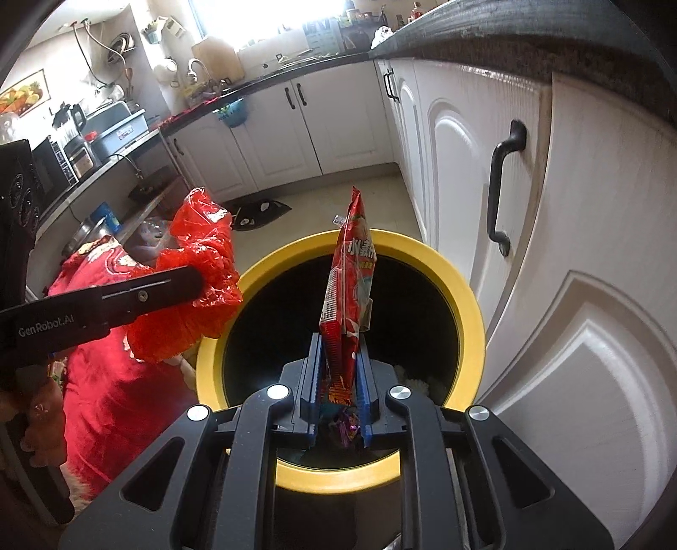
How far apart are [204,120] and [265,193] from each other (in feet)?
2.00

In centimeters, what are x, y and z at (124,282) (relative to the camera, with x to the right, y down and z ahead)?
(-9.6, 0.2, 8.8)

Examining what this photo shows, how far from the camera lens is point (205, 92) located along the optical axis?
1276 millimetres

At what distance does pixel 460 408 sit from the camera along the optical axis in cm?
14.6

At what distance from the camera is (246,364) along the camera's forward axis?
0.28m

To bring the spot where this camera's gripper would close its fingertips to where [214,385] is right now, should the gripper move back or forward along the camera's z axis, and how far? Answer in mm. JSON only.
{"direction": "forward", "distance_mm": 82}

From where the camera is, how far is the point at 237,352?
10.51 inches

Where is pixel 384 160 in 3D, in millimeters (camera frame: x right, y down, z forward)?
(263, -646, 1308)

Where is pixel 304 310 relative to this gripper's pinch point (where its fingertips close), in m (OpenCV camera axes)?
(-0.044, 0.007, 0.220)

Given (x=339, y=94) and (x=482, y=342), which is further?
(x=339, y=94)

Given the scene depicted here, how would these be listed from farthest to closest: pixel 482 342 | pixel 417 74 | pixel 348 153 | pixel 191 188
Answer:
pixel 191 188
pixel 348 153
pixel 417 74
pixel 482 342

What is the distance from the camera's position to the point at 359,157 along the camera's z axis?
130.6 cm

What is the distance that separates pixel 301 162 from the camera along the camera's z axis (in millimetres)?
1344

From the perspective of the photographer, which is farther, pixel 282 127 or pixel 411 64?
pixel 282 127

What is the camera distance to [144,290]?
96 millimetres

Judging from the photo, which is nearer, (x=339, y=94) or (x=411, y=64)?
(x=411, y=64)

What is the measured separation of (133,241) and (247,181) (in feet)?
2.51

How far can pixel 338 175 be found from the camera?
4.596ft

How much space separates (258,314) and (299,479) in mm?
203

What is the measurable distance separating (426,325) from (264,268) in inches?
8.02

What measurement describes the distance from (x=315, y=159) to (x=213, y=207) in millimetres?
1301

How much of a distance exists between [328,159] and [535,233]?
1.35 m

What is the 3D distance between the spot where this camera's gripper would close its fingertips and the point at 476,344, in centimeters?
11.5

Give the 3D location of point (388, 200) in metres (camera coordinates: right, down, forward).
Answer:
(0.255, -0.381, 1.214)

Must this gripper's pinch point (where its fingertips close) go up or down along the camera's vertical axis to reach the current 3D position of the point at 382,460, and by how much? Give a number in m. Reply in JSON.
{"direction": "down", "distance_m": 0.084}

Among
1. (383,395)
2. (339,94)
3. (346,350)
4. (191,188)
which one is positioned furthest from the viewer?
(191,188)

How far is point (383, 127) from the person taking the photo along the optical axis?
115.7cm
